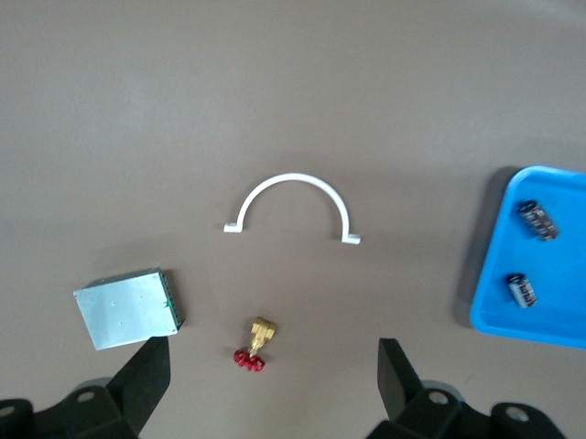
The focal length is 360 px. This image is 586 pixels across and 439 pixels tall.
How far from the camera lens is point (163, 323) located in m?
0.525

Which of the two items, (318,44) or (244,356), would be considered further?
(244,356)

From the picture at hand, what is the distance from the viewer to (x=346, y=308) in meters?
0.567

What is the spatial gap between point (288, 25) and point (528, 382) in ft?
2.270

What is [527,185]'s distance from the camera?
529 millimetres

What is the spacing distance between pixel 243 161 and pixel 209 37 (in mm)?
171

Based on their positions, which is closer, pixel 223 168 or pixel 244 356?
pixel 223 168

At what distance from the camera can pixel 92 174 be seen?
1.684 feet

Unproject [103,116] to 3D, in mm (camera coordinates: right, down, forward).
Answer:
(-272, -151, 497)

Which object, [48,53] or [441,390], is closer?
[441,390]

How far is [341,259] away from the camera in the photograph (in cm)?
54.9

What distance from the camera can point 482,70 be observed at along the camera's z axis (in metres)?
0.496

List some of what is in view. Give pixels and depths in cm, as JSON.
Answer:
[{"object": "red-handled brass valve", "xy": [255, 341], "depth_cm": 54.9}, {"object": "grey metal plate", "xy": [128, 306], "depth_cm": 51.9}]

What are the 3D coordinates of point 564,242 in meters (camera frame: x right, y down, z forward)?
(0.420, 0.030, 0.550)

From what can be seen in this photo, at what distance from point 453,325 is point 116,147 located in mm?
589

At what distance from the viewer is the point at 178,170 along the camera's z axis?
0.515 metres

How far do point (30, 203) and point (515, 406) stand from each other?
2.051 feet

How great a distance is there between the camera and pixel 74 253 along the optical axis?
21.16 inches
